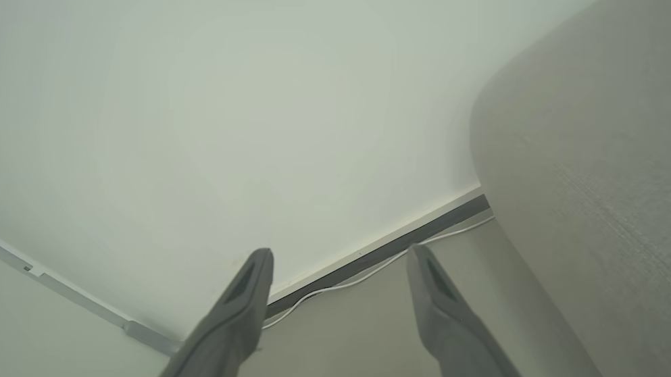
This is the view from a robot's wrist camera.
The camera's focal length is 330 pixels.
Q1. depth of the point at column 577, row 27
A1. 15.1 inches, roughly.

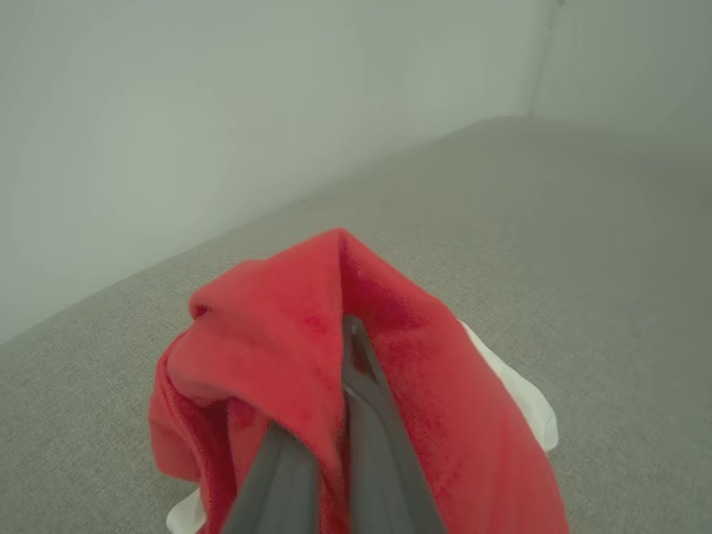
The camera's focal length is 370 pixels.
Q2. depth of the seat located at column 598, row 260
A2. 11.6 inches, roughly.

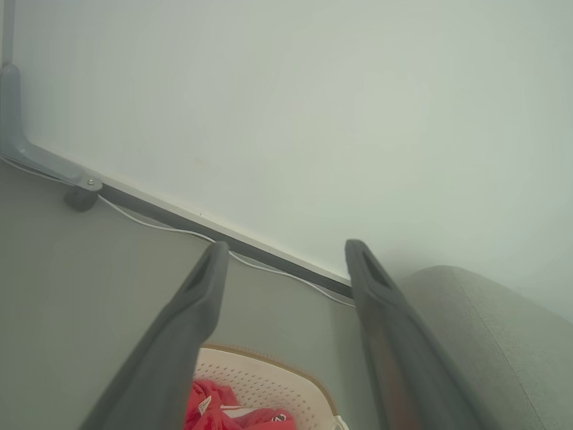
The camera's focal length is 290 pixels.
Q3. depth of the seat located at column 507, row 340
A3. 19.5 inches, roughly.

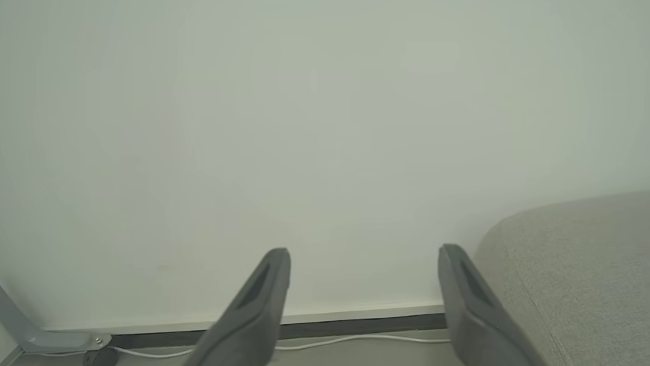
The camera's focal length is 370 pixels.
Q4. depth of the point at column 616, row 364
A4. 8.8 inches, roughly.

